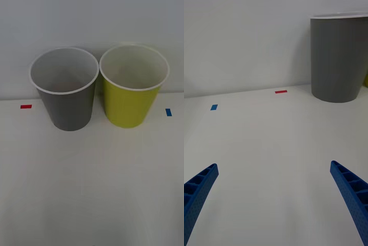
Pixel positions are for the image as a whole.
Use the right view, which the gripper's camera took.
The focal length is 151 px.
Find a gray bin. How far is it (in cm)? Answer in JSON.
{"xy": [339, 57], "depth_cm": 39.4}
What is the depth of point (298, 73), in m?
0.586
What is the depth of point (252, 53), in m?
0.521
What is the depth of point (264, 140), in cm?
36.2
